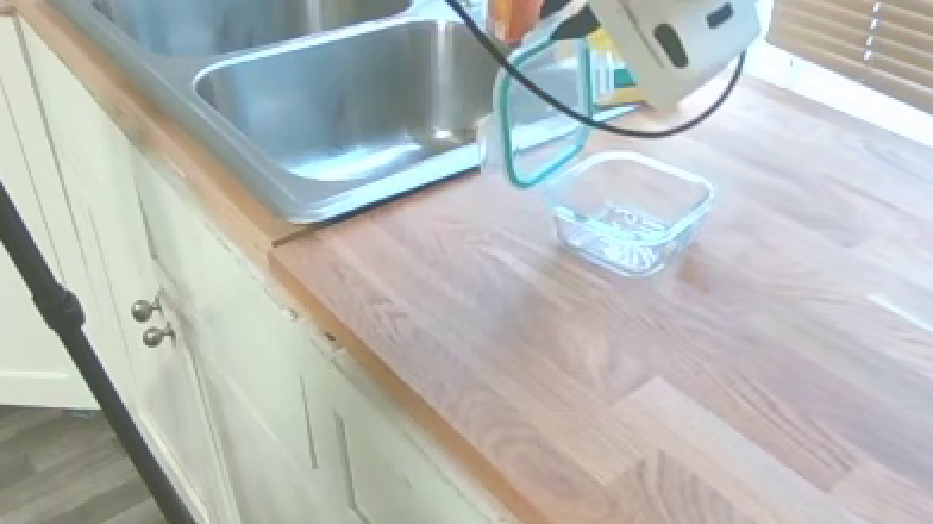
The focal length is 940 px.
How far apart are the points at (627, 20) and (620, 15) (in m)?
0.007
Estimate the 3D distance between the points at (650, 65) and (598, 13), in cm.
5.6
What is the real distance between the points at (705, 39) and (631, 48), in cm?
7.8
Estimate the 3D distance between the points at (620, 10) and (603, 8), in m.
0.019
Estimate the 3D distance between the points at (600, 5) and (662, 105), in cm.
8.2
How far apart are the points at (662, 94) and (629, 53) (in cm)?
3.9
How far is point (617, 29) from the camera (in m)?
0.658
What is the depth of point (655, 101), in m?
0.665
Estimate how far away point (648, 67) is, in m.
0.652
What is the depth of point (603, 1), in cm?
65.4
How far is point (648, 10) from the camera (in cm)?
58.1
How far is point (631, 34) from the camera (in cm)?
64.7
